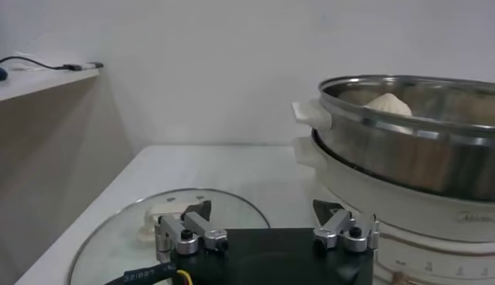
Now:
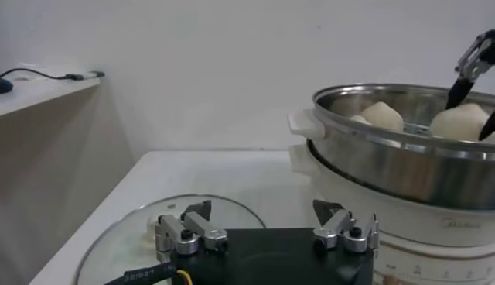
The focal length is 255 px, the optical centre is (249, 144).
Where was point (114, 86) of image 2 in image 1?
[113, 78]
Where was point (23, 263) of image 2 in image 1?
[21, 258]
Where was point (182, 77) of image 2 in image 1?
[183, 69]
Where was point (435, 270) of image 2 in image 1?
[448, 267]
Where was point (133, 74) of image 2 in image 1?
[133, 66]
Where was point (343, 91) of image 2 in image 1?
[349, 83]
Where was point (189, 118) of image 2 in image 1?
[189, 112]
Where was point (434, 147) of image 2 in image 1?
[448, 133]
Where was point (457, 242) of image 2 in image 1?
[472, 237]
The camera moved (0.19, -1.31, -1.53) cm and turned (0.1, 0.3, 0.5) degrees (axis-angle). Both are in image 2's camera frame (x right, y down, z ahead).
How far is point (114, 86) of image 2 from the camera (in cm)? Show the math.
In image 1: (113, 78)
Lens distortion: small
Without the rotation = (113, 78) rotated by (-0.1, -0.3, -0.5) degrees = (111, 79)
Parallax in y = 79 − 86 = -7 px, too small to triangulate
Depth ≈ 65.7 cm
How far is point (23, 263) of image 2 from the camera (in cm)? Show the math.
In image 1: (21, 258)
Lens distortion: small
Without the rotation = (21, 258) rotated by (-0.1, -0.3, -0.5) degrees = (19, 261)
Parallax in x = 19 − 23 = -4 px, too small to triangulate
Depth ≈ 86.8 cm
